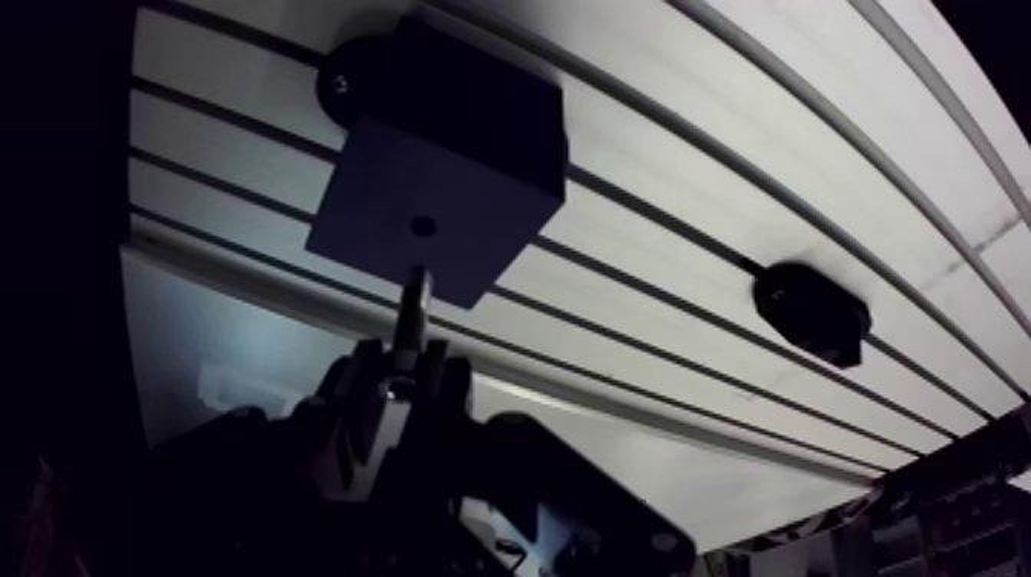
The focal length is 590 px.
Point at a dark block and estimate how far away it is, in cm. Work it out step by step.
Pixel: (445, 195)
Endpoints: (352, 131), (551, 215)
Size in pixels = √((551 − 352)² + (215 − 131)²) = 216 px
True size ≈ 7.3 cm
Distance = focal length × true size ÷ size in pixels = 590 × 7.3 ÷ 216 = 19.9 cm
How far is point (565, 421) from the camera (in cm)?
46.7
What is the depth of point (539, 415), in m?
0.459
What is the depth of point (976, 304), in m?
0.327
